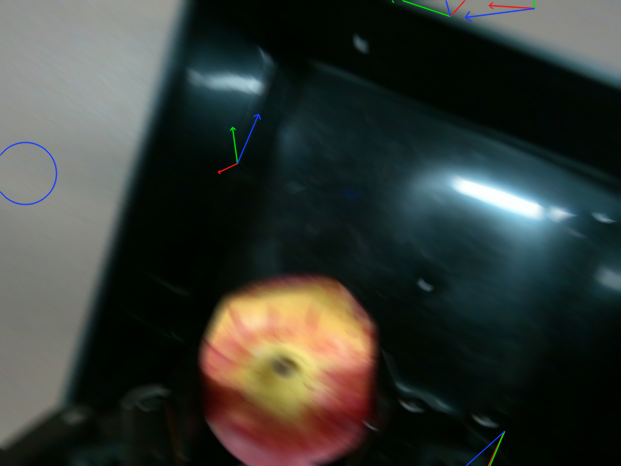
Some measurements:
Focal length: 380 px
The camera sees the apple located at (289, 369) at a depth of 5.1 inches.
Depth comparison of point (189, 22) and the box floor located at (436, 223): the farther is the box floor located at (436, 223).
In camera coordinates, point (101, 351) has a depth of 7.5 inches.
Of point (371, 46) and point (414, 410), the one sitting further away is point (371, 46).
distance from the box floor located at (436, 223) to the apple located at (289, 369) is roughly 6.1 inches
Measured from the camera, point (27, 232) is 11.4 inches away.
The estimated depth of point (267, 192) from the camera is 10.1 inches.
